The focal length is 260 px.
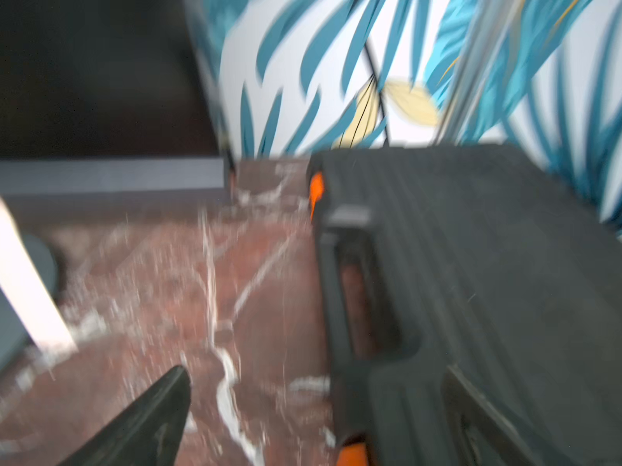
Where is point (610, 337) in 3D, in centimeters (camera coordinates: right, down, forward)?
(19.6, 6.4, 16.8)

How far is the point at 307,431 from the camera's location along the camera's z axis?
0.654 feet

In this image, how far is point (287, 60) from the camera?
0.378 m

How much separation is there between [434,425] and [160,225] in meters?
0.337

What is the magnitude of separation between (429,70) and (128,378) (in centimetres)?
52.4

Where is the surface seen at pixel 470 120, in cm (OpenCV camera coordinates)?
(26.7, -17.5, 43.1)

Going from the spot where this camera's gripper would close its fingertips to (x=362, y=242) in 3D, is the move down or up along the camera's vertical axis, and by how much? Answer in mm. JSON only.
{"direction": "up", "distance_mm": 41}

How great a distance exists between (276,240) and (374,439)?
0.219 meters

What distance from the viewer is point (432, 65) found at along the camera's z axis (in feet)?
1.322

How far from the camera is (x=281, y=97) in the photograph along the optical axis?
408 millimetres

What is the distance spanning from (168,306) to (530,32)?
0.512m

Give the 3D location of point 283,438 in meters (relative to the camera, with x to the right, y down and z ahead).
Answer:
(-0.020, 0.142, 0.197)

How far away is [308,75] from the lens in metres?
0.394

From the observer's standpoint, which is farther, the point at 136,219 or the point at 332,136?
the point at 332,136

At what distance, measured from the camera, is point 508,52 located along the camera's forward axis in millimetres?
349

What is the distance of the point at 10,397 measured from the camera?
212mm

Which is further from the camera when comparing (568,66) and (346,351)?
(568,66)

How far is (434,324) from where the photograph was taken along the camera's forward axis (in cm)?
17.1

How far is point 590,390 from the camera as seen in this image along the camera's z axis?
0.148m

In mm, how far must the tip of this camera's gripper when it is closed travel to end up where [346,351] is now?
98

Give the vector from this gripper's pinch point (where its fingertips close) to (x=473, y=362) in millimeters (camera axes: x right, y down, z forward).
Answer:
(95, 23, 61)

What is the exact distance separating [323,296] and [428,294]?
0.266 feet

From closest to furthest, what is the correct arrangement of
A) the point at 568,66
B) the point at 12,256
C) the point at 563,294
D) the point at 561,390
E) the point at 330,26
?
the point at 12,256
the point at 561,390
the point at 563,294
the point at 568,66
the point at 330,26

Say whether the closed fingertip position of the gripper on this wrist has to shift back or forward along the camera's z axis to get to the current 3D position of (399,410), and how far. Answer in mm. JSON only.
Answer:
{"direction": "forward", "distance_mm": 44}

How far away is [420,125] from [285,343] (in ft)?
1.380

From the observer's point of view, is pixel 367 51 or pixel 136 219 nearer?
pixel 136 219

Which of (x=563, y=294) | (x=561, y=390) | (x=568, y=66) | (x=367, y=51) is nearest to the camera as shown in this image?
(x=561, y=390)
